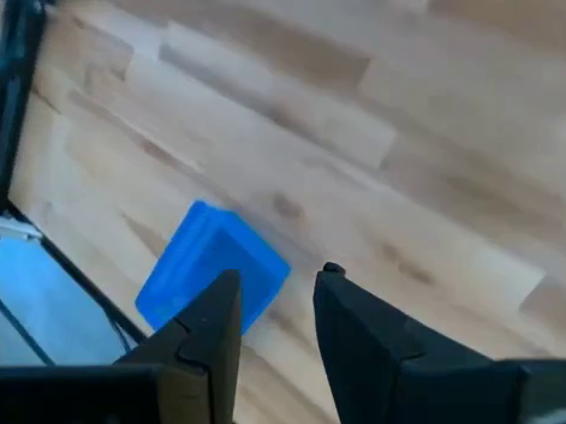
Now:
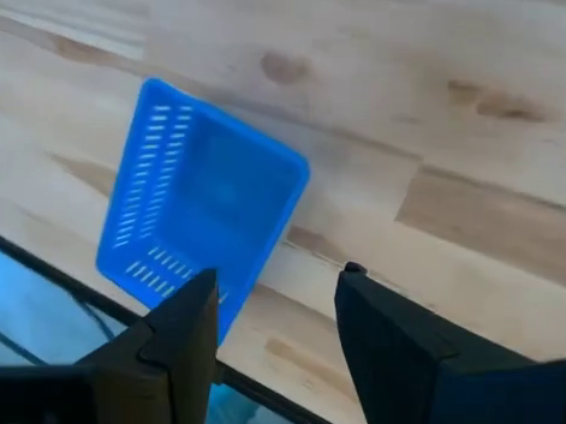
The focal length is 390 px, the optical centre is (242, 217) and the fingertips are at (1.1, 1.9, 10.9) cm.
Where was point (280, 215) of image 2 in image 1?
[266, 296]
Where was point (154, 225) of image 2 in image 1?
[179, 285]
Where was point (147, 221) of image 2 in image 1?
[175, 281]
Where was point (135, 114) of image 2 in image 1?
[186, 216]
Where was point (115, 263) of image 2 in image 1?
[149, 304]
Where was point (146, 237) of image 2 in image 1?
[173, 291]
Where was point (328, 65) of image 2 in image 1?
[315, 215]
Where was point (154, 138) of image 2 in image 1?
[193, 232]
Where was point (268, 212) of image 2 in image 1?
[260, 295]
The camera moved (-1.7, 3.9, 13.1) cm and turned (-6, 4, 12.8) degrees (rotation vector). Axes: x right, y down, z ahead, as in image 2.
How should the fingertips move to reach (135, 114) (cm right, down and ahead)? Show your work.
In image 1: (186, 216)
Lens distortion: small
Corrected for the turn = (186, 216) rotated by (6, -4, -12.8) degrees = (154, 191)
Shift in y = 191 - 114 = 77 px
Pixels from centre = 191 - 217 = -26 px
Depth = (focal length * move down - pixels from centre * move ahead) / shift = (390 * 3.9 - (-26) * 13.1) / 77 = (1521 - (-340.6)) / 77 = 1861.6 / 77 = 24.2 cm
Right of the camera = (x - centre x) * depth / focal length = (135 - 242) * 24.2 / 390 = -6.6 cm
Down from the camera = (y - centre y) * depth / focal length = (114 - 217) * 24.2 / 390 = -6.4 cm
Offset = (right, down, depth) - fingertips = (-6.6, -6.4, 24.2) - (1.1, 1.9, 10.9) = (-7.7, -8.3, 13.3) cm
If I closed now, would that point be between the fingertips? no
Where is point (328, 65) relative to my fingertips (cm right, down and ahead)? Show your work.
In image 1: (315, 215)
Lens distortion: small
Corrected for the turn = (315, 215) rotated by (6, -4, -12.8) degrees = (281, 161)
Shift in y = 161 - 65 = 96 px
Pixels from centre = 161 - 217 = -56 px
Depth = (focal length * move down - pixels from centre * move ahead) / shift = (390 * 3.9 - (-56) * 13.1) / 96 = (1521 - (-733.6)) / 96 = 2254.6 / 96 = 23.5 cm
Right of the camera = (x - centre x) * depth / focal length = (328 - 242) * 23.5 / 390 = 5.2 cm
Down from the camera = (y - centre y) * depth / focal length = (65 - 217) * 23.5 / 390 = -9.2 cm
Offset = (right, down, depth) - fingertips = (5.2, -9.2, 23.5) - (1.1, 1.9, 10.9) = (4.1, -11.1, 12.6) cm
If I closed now, would that point be between the fingertips? no
